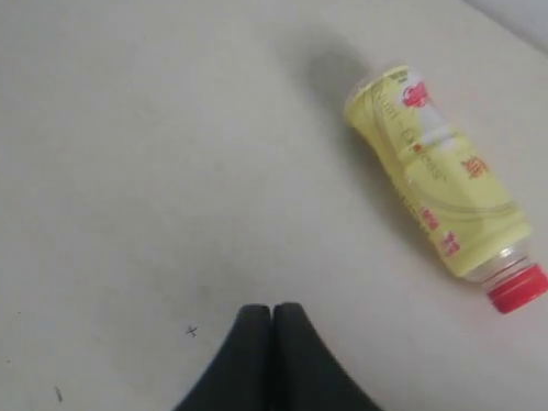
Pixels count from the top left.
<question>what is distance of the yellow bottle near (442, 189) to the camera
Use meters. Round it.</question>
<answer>0.40 m.</answer>
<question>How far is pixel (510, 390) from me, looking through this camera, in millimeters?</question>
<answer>402 mm.</answer>
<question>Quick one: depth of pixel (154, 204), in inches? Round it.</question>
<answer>18 in.</answer>
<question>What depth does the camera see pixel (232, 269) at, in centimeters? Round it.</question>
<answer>44 cm.</answer>
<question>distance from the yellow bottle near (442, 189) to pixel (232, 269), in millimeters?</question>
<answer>173 mm.</answer>
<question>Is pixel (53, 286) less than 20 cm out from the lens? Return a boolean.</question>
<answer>False</answer>
